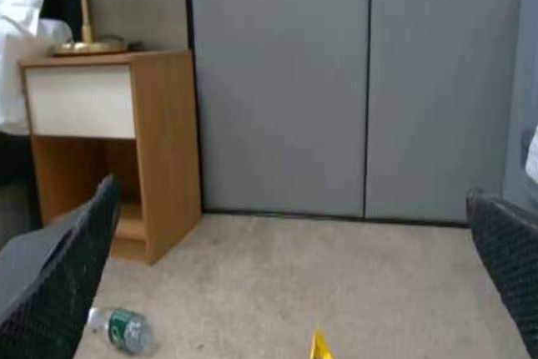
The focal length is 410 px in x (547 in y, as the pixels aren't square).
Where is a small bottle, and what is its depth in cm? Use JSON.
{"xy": [127, 328], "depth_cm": 78.5}
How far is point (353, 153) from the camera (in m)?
1.279
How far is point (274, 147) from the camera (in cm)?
132.2
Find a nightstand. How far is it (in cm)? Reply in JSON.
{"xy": [110, 113], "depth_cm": 103.5}
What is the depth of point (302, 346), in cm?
81.6
